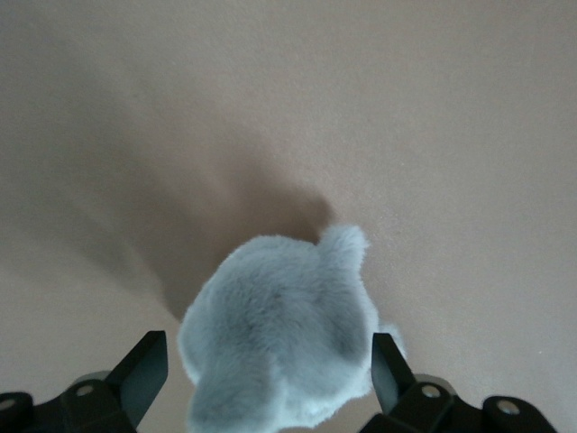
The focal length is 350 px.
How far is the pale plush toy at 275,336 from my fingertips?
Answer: 2.8 centimetres
